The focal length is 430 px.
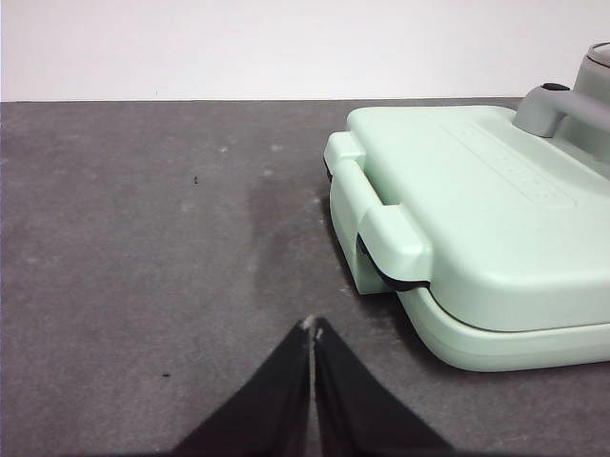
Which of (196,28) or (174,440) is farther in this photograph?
(196,28)

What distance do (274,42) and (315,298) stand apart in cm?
48.0

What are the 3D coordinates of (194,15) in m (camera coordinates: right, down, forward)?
(-0.166, -0.302, 0.614)

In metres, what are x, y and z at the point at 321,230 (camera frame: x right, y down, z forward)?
(0.008, 0.002, 0.383)

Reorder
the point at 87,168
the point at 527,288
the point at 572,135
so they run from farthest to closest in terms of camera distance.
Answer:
the point at 87,168, the point at 572,135, the point at 527,288

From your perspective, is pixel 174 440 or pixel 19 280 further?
pixel 19 280

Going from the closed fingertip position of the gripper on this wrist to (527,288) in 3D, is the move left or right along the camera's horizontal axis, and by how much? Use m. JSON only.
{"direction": "right", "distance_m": 0.098}

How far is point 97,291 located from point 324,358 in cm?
26.1

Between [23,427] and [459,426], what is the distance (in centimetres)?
22.7

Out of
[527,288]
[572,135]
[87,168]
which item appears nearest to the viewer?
[527,288]

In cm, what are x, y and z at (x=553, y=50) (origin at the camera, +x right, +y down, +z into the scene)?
(40.7, -30.1, 73.4)

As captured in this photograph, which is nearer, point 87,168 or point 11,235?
point 11,235

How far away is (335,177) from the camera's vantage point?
1.085 ft

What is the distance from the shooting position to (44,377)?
0.247m

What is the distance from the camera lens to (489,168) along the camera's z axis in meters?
0.288

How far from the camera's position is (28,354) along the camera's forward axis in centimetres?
25.9

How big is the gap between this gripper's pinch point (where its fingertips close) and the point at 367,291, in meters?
0.188

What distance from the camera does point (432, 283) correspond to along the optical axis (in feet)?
0.744

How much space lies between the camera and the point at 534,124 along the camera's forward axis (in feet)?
1.127

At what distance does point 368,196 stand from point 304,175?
0.199m

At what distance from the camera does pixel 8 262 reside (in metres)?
0.330

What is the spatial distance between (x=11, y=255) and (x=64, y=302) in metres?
0.080

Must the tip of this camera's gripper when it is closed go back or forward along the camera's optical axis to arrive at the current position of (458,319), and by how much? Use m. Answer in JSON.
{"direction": "forward", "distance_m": 0.093}

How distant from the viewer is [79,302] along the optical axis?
0.977 feet

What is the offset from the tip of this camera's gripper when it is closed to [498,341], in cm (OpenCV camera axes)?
(9.2, 2.6, 9.3)

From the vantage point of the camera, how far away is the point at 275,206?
0.415 m
